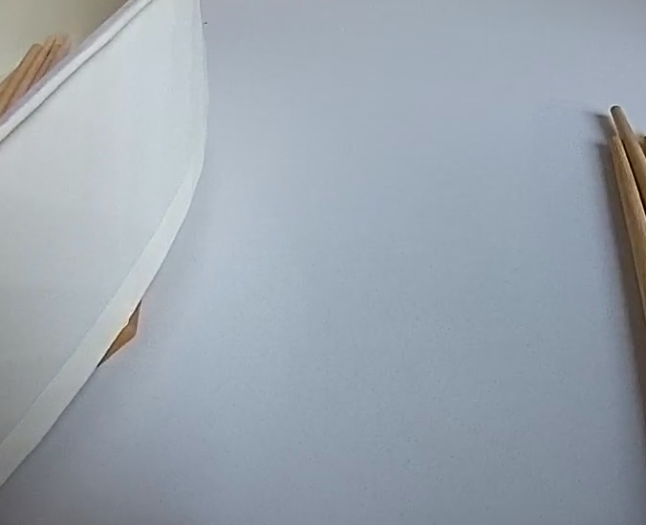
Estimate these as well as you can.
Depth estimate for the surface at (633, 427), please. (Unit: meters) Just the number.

0.113

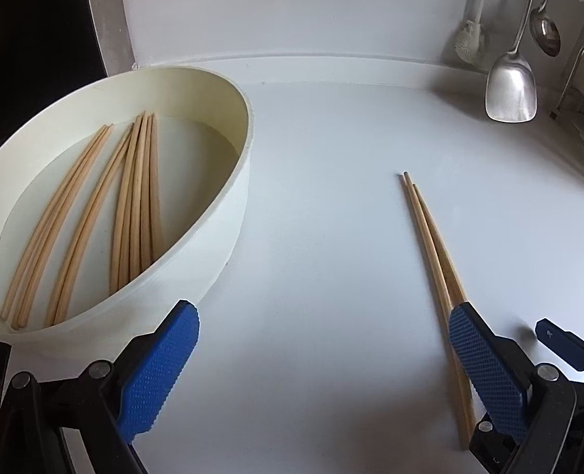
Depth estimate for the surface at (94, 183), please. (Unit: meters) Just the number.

0.251

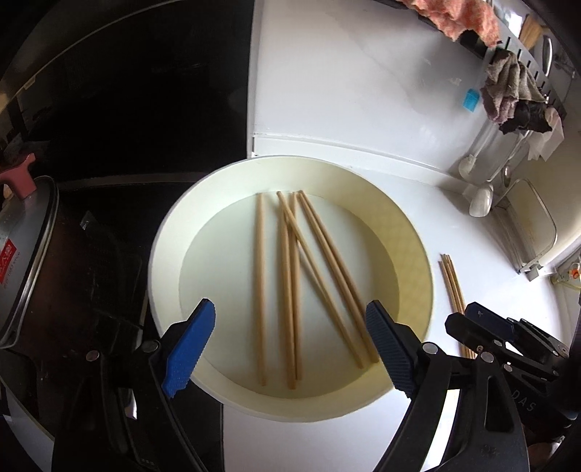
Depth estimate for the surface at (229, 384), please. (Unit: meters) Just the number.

0.165

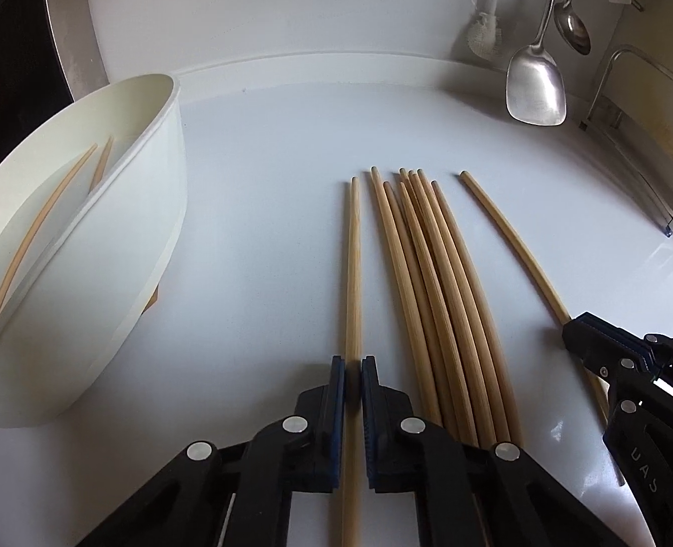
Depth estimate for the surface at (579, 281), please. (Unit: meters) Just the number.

0.154

